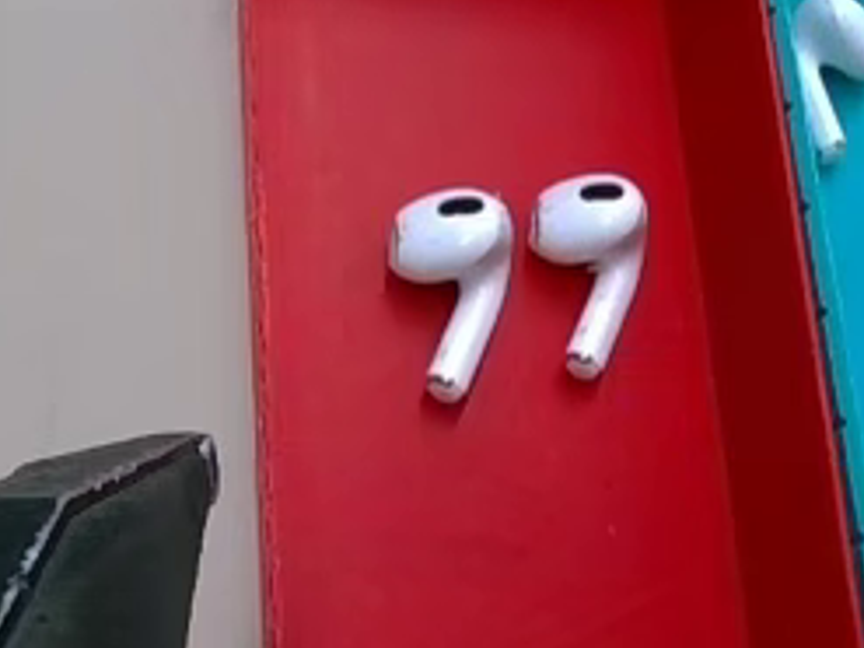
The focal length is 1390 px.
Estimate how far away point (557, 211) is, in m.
0.209
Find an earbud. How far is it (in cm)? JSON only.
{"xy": [592, 211], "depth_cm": 20.8}
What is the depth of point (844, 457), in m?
0.189
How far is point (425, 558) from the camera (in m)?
0.195
